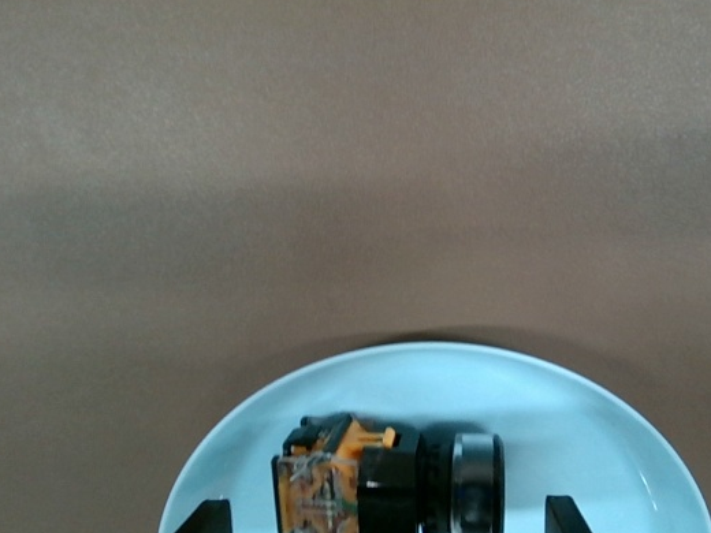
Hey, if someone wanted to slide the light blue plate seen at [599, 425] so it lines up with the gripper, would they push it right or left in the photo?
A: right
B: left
B
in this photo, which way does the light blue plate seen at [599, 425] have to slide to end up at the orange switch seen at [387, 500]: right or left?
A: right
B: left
B
